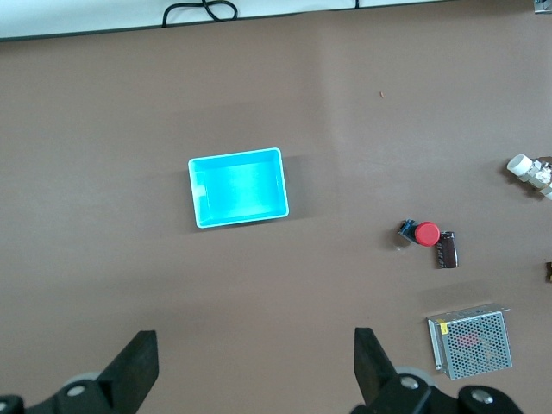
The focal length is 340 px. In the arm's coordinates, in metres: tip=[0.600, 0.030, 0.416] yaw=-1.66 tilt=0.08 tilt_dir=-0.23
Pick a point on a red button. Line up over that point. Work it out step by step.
Red button: pixel (426, 233)
Where the gripper would land: (270, 244)
Offset right in the picture ~ 0.243 m
Offset up in the picture ~ 0.021 m
Picture right, in the arm's axes = (cos(yaw), sin(yaw)) = (cos(-1.66), sin(-1.66)) = (-0.089, -0.996)
Picture up, in the arm's axes = (-sin(yaw), cos(yaw)) = (0.996, -0.089)
Move = offset right * picture right + offset up * picture up = 0.243 * (-0.089, -0.996) + 0.021 * (0.996, -0.089) = (-0.001, -0.244) m
New position = tip + move = (0.600, 0.030) + (-0.001, -0.244) = (0.599, -0.214) m
Distance to move = sqrt((-0.001)**2 + (-0.244)**2) = 0.244 m
Already lined up (within 0.02 m)? 0.244 >= 0.02, so no
